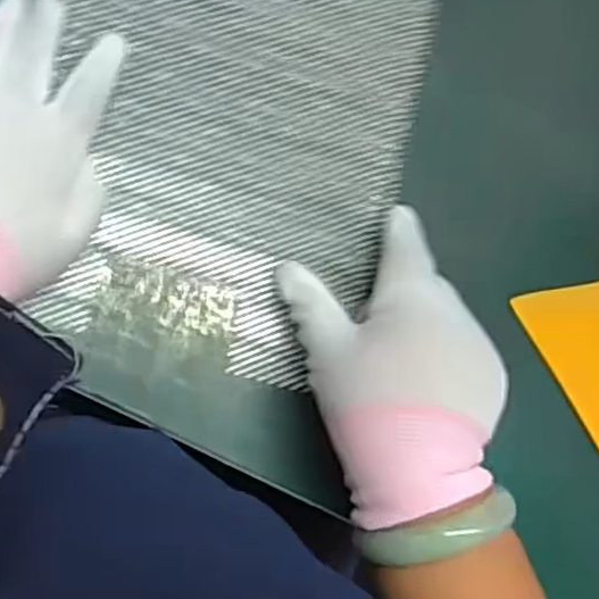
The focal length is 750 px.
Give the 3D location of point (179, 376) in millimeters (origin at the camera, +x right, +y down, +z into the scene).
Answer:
(-62, 39, 383)

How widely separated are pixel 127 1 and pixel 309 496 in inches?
10.66

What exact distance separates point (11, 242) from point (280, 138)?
16.0 centimetres

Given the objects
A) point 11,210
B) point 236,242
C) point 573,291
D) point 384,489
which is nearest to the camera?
point 11,210

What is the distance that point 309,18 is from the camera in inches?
16.24

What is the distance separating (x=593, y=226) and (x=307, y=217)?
19.0 cm

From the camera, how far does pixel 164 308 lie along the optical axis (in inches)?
15.01

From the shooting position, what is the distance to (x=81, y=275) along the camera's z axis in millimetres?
366

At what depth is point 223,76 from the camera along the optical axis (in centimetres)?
39.5

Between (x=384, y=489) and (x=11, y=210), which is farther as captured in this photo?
(x=384, y=489)

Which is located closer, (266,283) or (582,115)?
(266,283)

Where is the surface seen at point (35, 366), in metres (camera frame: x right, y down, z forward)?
(-0.058, 0.015, 0.158)

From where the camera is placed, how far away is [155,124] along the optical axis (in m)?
0.381

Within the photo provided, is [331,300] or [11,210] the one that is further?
[331,300]

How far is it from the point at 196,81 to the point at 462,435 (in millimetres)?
217

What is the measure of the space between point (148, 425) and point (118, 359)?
0.036m

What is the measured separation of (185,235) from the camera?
0.388m

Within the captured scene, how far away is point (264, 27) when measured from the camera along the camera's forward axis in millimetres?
405

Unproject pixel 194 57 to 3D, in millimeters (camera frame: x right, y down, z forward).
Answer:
(-56, -129, 391)

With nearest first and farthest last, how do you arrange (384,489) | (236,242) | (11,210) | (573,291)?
(11,210) → (384,489) → (236,242) → (573,291)

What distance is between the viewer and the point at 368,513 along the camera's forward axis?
35.4 centimetres

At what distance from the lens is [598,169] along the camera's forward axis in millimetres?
494

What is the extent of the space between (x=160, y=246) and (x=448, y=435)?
162 mm
